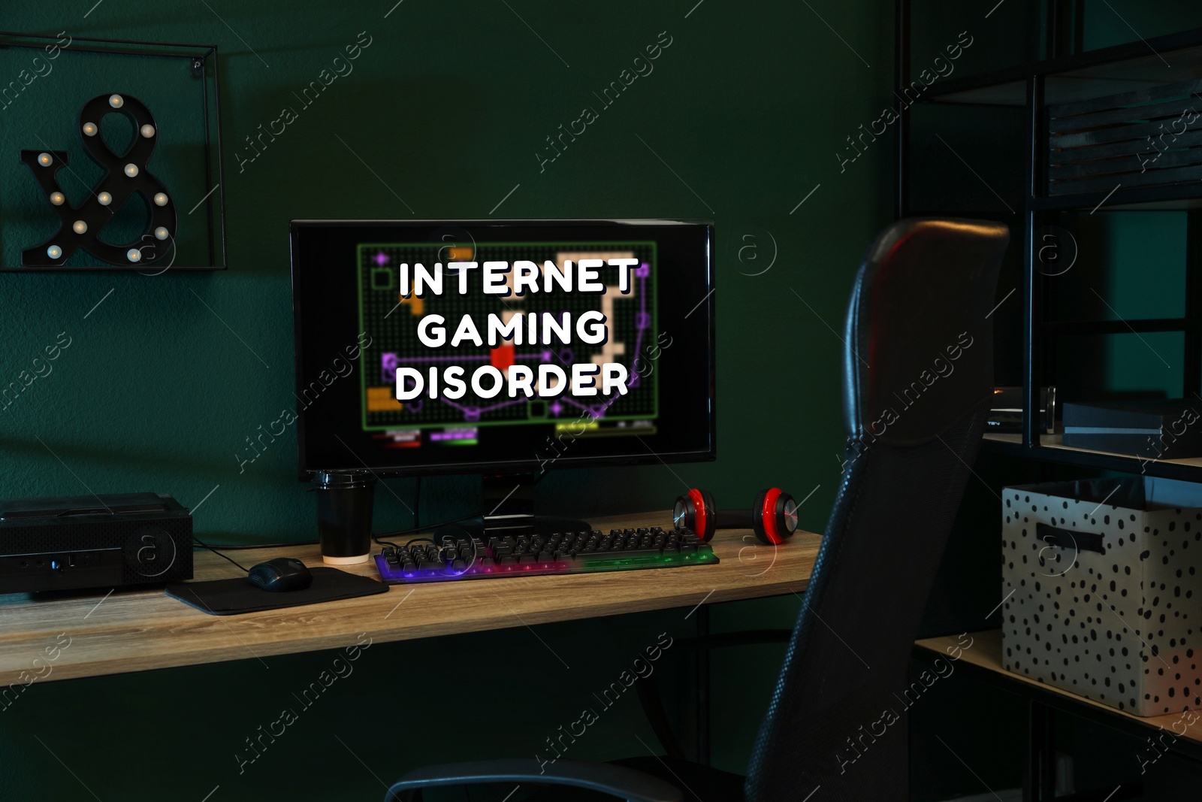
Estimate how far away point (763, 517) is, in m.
1.854
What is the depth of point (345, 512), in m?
1.732
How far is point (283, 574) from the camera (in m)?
1.534
